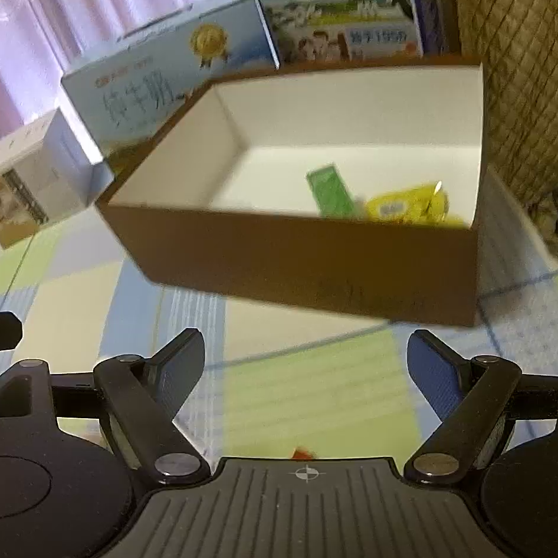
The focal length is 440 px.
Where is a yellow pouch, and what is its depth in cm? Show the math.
Location: (404, 204)
Endpoints: (364, 203), (449, 203)
Size in the image = 449 − 364 = 85 px
Real size ≈ 8.5 cm
Distance from the camera = focal length × real size / size in the image = 440 × 8.5 / 85 = 44.0 cm
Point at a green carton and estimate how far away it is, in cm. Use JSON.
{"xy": [331, 190], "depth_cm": 40.6}
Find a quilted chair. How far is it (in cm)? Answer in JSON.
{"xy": [555, 59], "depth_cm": 61.3}
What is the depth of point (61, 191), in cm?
58.8
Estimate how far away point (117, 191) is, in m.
0.412
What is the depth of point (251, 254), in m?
0.349
